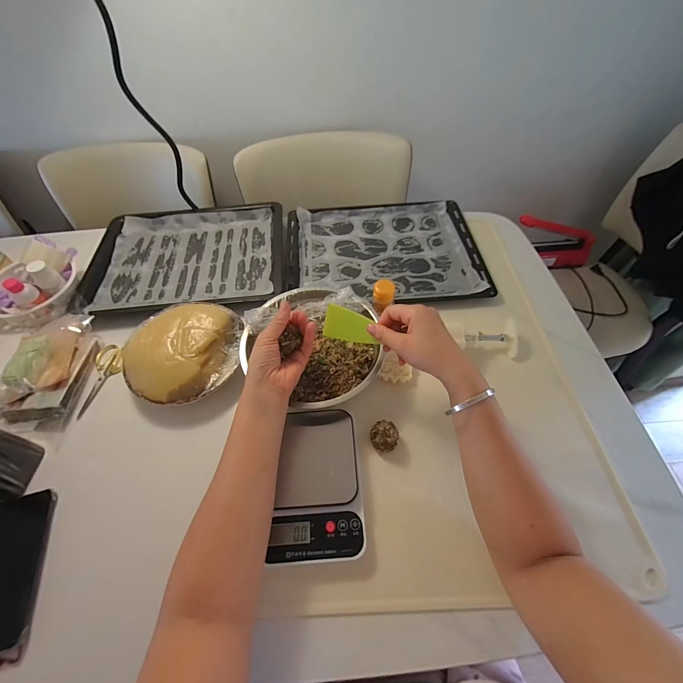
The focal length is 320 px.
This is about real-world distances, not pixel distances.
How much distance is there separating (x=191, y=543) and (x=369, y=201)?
32.92 inches

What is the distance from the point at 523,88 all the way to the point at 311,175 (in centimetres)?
96.5

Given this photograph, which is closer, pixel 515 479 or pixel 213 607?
pixel 213 607

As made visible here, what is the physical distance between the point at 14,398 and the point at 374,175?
85.7 cm

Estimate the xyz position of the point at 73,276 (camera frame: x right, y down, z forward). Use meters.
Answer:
(-0.503, -0.122, 0.601)

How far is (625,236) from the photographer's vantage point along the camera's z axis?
3.252ft

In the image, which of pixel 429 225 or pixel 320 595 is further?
pixel 429 225

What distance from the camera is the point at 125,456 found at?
0.503 meters

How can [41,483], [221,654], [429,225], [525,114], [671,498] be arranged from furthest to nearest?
[525,114] > [429,225] > [41,483] > [671,498] > [221,654]

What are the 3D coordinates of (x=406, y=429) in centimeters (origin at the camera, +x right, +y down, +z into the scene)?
(9.4, 12.8, 46.6)

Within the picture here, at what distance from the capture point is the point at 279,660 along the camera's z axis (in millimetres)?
326

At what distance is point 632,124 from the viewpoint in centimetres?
119.0

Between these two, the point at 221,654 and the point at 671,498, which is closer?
the point at 221,654

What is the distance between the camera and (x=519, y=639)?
1.085 feet

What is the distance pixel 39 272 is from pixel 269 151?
1.755ft

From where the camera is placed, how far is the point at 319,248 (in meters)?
0.692

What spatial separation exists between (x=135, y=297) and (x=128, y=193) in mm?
613

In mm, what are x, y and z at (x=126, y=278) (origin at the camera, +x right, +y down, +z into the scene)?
(-438, -128, 653)

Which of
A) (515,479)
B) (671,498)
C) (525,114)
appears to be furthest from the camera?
(525,114)

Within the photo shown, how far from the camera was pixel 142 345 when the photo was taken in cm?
48.9

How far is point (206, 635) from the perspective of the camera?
0.272 metres

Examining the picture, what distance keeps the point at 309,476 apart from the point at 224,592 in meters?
0.146

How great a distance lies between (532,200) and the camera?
4.313ft
